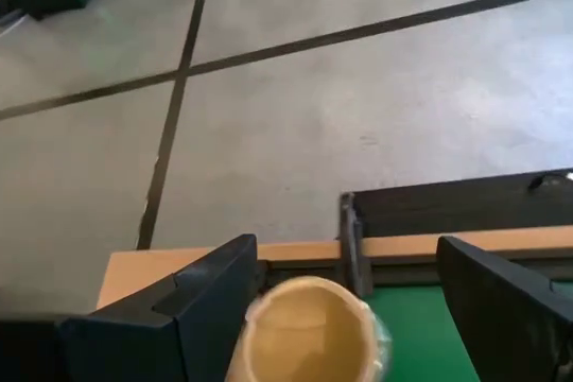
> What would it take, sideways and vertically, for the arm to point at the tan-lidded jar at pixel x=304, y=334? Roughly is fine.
1 cm to the left, 5 cm down.
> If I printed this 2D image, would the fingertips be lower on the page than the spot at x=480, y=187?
Yes.
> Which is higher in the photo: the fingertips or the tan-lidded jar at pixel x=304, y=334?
The fingertips.
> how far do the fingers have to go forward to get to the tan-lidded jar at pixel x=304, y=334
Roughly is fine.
2 cm.
